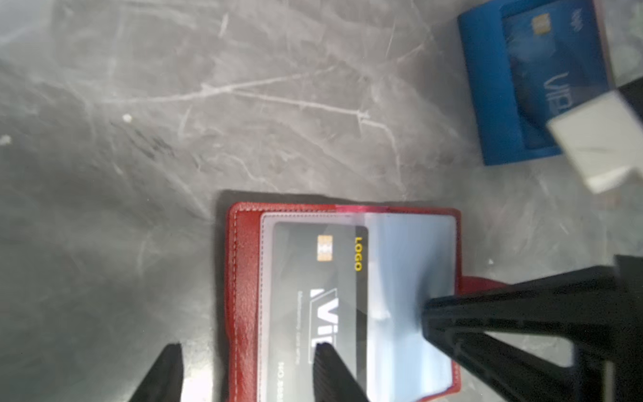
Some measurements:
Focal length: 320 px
Less than 0.2 meters from the camera: is that where the white bracket at pixel (605, 147) is?
A. Yes
B. No
A

At what distance from the camera does the spot at (25, 10) appear?
A. 0.029 meters
B. 0.051 meters
C. 0.089 meters
D. 0.156 meters
C

Is the spot at (144, 369) farther from the camera than the spot at (319, 315), or is it the other way around?
A. the spot at (319, 315)
B. the spot at (144, 369)
A

In this picture, how far from the camera is the spot at (196, 318)?
A. 0.126 meters
B. 0.246 meters
A

